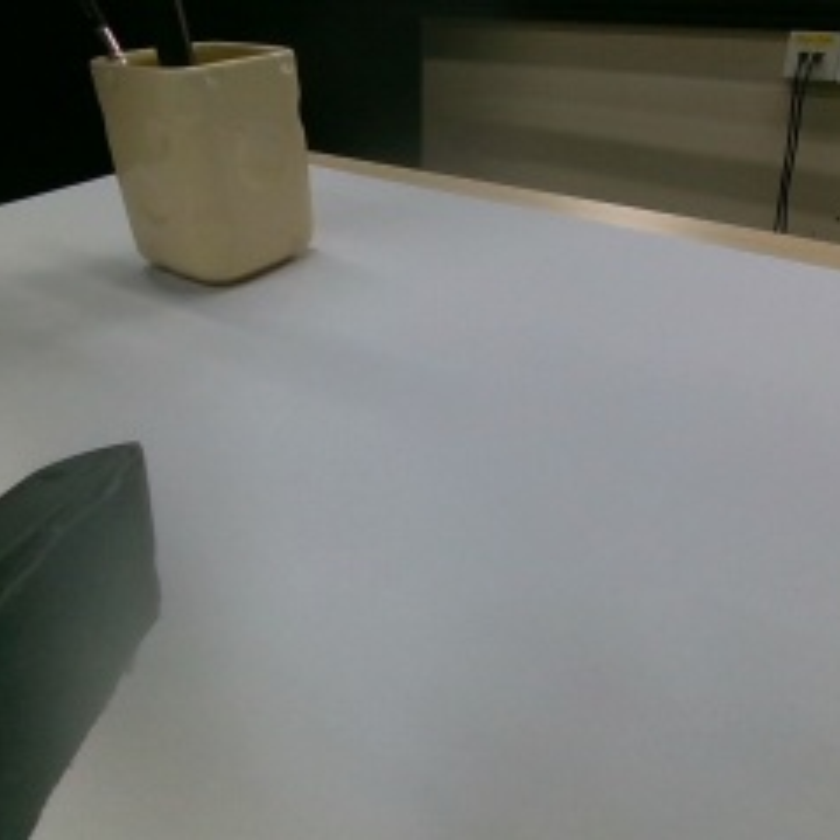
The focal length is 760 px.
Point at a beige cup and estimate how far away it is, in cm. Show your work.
Pixel: (208, 141)
Opposite edges: (193, 64), (220, 280)
Span in the image = sqrt((220 - 193)^2 + (280 - 64)^2) = 218 px
True span ≈ 10.3 cm
Depth = focal length * true span / span in the image = 760 * 10.3 / 218 = 35.9 cm
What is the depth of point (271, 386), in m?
0.314
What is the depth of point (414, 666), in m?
0.191
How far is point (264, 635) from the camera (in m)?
0.202
